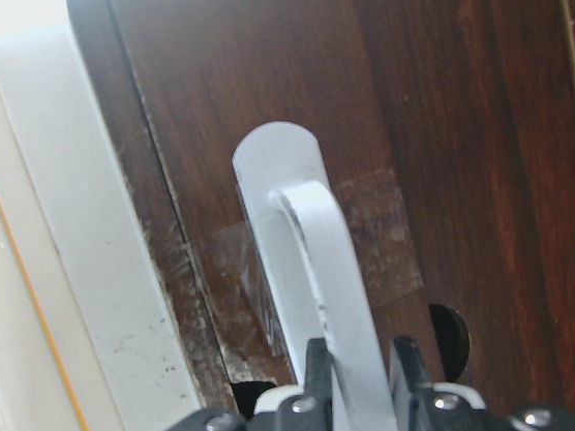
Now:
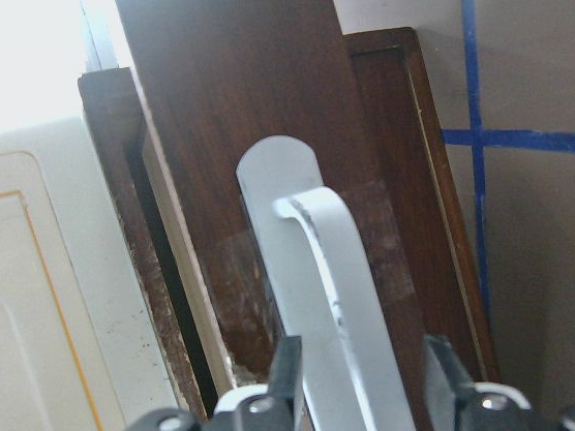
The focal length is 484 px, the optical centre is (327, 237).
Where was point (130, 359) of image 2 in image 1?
[148, 388]
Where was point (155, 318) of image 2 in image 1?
[183, 333]
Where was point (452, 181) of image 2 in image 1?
out of view
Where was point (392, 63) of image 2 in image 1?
out of view
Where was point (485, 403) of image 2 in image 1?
on the gripper
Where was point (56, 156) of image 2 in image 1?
[28, 84]
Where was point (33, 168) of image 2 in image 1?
out of view
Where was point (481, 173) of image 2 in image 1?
out of view
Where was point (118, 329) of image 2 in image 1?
[129, 346]
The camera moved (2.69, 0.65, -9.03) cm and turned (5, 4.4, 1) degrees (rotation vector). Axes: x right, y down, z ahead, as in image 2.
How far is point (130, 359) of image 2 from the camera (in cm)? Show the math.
Match in image 1: (148, 388)
Lens distortion: small
Without the rotation = (148, 388) rotated by (-5, -4.4, -1) degrees = (101, 445)
Shift in y = 445 − 359 = 86 px
Pixels from centre = 445 − 237 = 208 px
Depth = (focal length × move down − pixels from centre × move ahead) / shift = (484 × 0.65 − 208 × (-9.03)) / 86 = (314.6 − (-1878.24)) / 86 = 2192.84 / 86 = 25.5 cm
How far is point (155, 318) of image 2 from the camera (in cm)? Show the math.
Match in image 1: (183, 333)
Lens distortion: small
Without the rotation = (183, 333) rotated by (-5, -4.4, -1) degrees = (140, 384)
Shift in y = 384 − 318 = 66 px
Pixels from centre = 384 − 237 = 147 px
Depth = (focal length × move down − pixels from centre × move ahead) / shift = (484 × 0.65 − 147 × (-9.03)) / 66 = (314.6 − (-1327.41)) / 66 = 1642.01 / 66 = 24.9 cm
